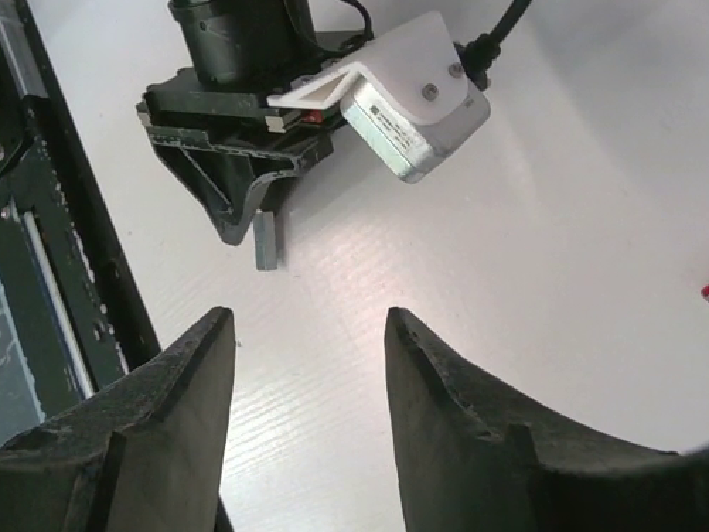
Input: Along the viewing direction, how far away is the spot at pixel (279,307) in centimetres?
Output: The spot at pixel (279,307) is at a depth of 37 cm.
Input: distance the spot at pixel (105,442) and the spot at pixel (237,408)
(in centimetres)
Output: The estimated distance from the spot at pixel (237,408) to the spot at pixel (105,442) is 33 cm.
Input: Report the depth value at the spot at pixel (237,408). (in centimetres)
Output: The camera depth at the spot at pixel (237,408) is 39 cm.
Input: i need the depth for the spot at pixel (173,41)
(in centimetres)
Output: The distance from the camera to the spot at pixel (173,41) is 41 cm.
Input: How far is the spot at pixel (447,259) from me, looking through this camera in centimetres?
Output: The camera sees the spot at pixel (447,259) at a depth of 31 cm.
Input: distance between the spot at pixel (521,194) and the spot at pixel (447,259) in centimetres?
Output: A straight line from the spot at pixel (521,194) to the spot at pixel (447,259) would be 5 cm long.
